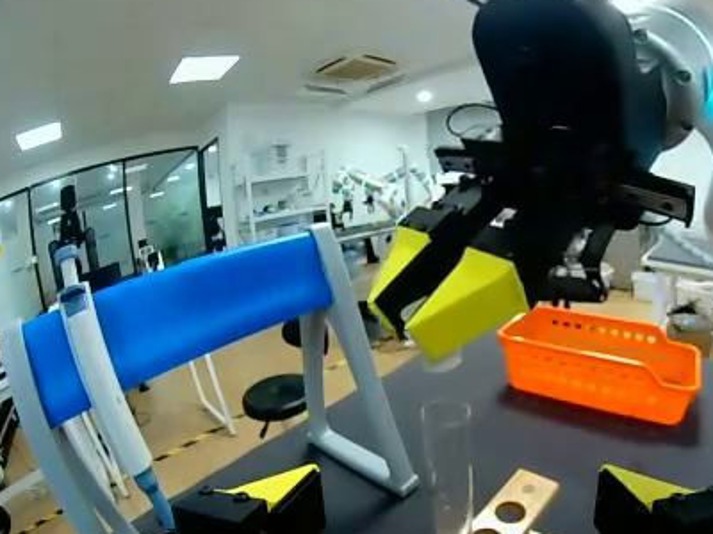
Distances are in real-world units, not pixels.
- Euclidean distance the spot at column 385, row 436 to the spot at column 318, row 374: 11 centimetres
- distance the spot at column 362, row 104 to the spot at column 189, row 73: 286 centimetres
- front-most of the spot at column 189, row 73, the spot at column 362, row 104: The spot at column 189, row 73
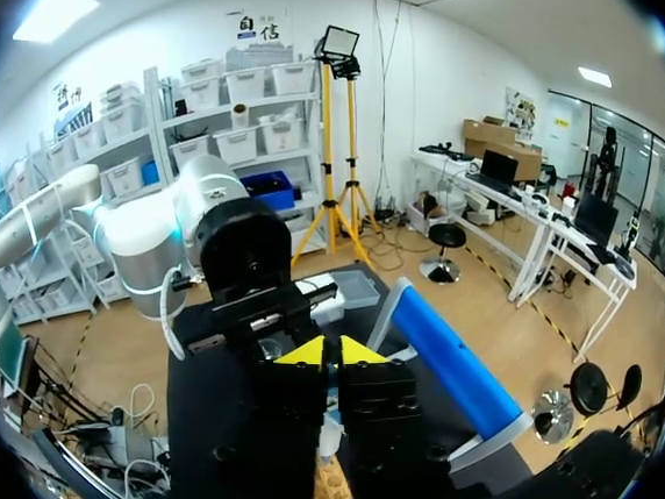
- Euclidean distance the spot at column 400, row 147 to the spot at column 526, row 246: 189 centimetres
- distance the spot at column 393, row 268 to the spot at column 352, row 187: 77 centimetres
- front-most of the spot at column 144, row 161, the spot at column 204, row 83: The spot at column 204, row 83
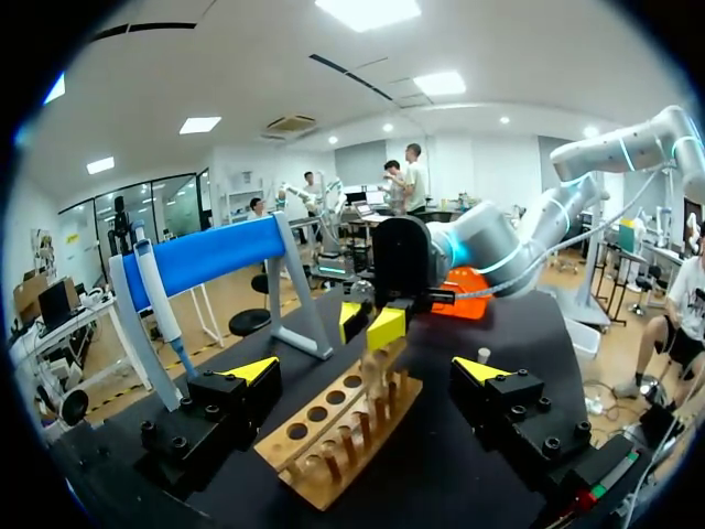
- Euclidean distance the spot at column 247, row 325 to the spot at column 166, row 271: 123 centimetres
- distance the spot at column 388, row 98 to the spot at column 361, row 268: 265 centimetres
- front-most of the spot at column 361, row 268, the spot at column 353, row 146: The spot at column 361, row 268
